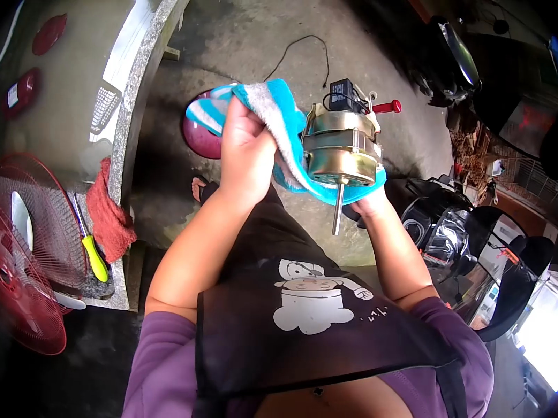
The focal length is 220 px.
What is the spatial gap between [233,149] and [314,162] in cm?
8.8

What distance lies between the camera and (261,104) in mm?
190

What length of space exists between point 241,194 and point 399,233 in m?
0.27

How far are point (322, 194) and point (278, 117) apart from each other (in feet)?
0.39

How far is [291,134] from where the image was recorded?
0.20 metres

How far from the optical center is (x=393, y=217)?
0.32m

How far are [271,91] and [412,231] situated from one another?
1.42m

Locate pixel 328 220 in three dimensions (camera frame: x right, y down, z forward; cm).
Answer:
(41.1, 9.3, 175.9)

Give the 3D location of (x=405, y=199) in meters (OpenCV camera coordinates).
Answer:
(0.873, -0.070, 1.301)

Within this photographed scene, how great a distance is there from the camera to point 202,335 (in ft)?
0.59

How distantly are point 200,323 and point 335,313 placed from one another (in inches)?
5.81

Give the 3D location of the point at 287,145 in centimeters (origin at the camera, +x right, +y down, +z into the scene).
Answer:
(0.8, -6.2, 20.5)

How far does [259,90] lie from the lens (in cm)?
19.6

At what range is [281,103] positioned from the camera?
188mm

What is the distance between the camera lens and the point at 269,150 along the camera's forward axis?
0.684 feet

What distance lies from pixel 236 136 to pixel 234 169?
0.04m

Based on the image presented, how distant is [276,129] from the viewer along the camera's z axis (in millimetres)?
194

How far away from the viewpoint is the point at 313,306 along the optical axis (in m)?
0.22
